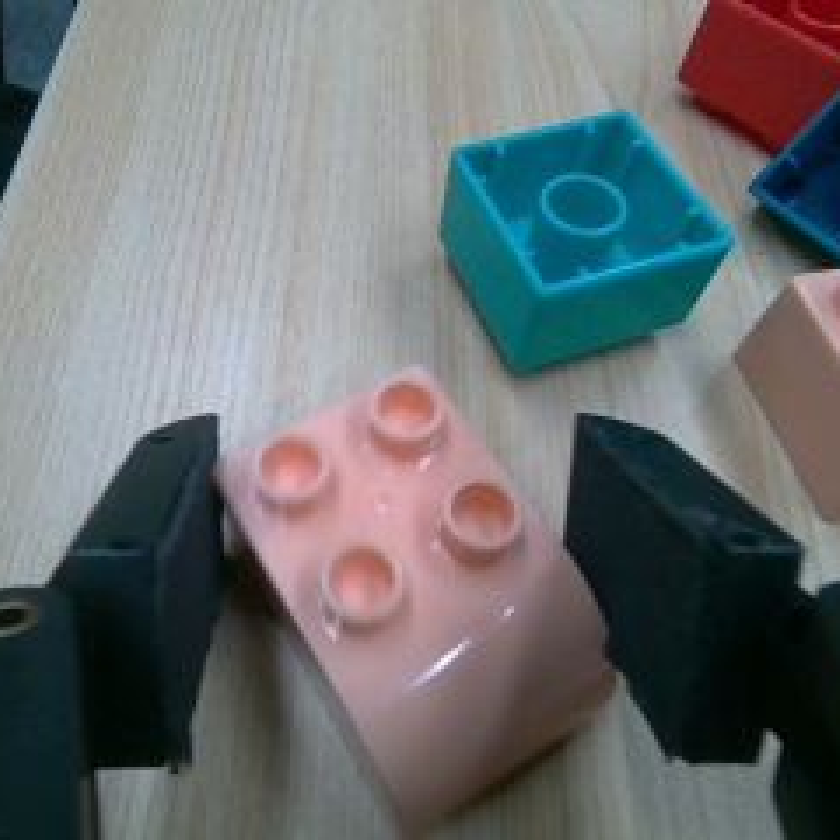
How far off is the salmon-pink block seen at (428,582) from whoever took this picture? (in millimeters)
87 mm.
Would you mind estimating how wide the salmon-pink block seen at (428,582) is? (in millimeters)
29 mm.
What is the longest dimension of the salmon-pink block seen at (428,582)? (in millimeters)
48 mm.
